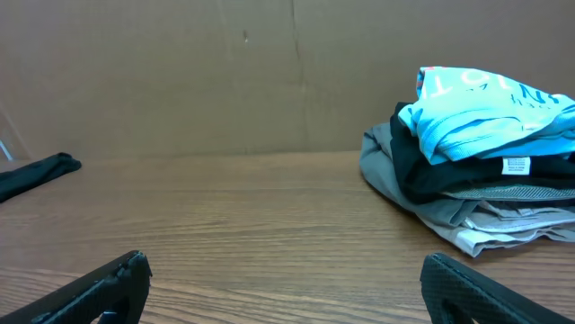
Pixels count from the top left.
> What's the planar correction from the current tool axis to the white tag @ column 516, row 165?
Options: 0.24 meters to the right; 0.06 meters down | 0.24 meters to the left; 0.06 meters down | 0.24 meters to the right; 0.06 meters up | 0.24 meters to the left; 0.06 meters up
0.24 meters to the right; 0.06 meters down
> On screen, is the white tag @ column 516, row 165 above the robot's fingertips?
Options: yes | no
yes
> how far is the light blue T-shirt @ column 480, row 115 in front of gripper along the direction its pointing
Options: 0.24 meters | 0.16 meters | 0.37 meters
0.24 meters
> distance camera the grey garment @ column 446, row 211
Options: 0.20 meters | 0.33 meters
0.33 meters
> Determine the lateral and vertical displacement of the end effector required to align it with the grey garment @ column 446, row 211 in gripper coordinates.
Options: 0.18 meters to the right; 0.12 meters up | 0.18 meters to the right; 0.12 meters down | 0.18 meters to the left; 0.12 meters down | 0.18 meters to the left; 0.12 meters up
0.18 meters to the right; 0.12 meters down
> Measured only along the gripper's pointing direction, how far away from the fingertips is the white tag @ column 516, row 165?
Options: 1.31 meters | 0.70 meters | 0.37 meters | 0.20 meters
0.20 meters
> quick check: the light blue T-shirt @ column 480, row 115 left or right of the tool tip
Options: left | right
right
